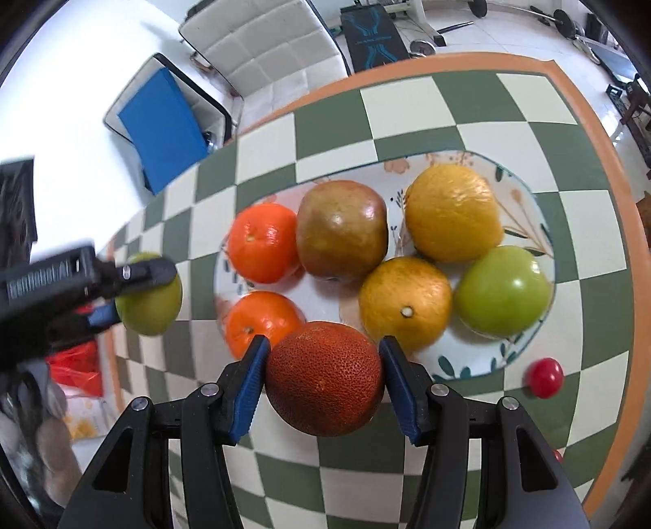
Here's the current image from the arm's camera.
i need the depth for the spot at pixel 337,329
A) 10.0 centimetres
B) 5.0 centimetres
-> A
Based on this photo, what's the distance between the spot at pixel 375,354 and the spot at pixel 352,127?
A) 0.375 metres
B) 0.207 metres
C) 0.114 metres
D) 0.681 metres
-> B
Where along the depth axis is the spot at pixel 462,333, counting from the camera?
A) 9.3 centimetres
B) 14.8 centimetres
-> B
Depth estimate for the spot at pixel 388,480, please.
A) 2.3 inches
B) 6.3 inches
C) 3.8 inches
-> B
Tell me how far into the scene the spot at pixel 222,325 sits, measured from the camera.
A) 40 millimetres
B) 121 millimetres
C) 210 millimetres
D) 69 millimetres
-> C
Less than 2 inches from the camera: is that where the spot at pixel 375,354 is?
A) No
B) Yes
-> A
